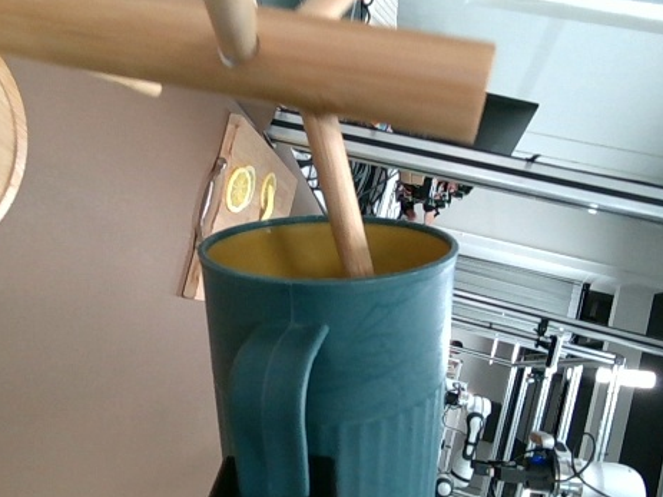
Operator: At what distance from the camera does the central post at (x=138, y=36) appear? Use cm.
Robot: Approximately 14.7 centimeters.
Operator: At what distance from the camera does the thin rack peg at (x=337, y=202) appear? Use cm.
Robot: Approximately 15.4 centimeters.
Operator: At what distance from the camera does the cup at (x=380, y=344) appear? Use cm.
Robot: Approximately 13.7 centimeters.
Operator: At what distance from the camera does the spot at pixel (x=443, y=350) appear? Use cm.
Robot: Approximately 15.4 centimeters.
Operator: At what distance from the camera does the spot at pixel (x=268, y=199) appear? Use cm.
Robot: Approximately 83.9 centimeters.
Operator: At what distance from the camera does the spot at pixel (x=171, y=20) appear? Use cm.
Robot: Approximately 14.5 centimeters.
